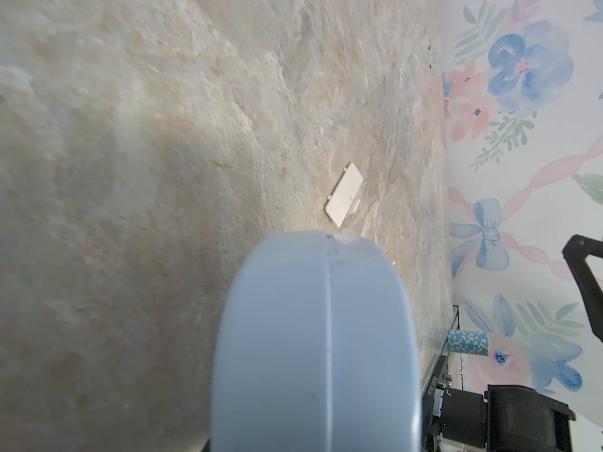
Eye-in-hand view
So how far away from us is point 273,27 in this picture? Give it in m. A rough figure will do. 0.17 m.
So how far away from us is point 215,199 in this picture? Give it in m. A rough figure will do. 0.13 m.
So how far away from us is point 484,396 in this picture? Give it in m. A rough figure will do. 0.41 m.
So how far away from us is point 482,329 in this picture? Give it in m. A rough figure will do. 0.67 m.
